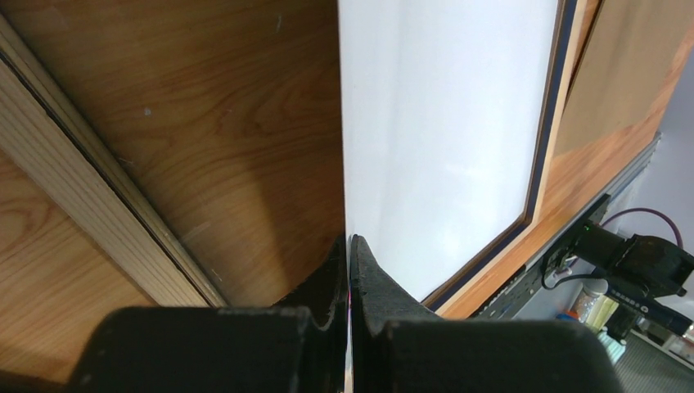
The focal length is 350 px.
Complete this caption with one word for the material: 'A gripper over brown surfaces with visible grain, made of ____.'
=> Wood
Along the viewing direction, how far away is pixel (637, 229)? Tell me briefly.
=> Measured from the camera, pixel (637, 229) is 0.847 meters away.
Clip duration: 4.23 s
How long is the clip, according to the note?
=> 4.23 s
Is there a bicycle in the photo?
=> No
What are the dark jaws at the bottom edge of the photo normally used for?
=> Gripping objects
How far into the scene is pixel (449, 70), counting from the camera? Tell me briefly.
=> Along the camera's viewing axis, pixel (449, 70) is 0.215 meters out.
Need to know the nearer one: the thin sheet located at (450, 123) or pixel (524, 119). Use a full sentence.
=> Looking at the thin sheet located at (450, 123) and pixel (524, 119), what sits nearer the lens is the thin sheet located at (450, 123).
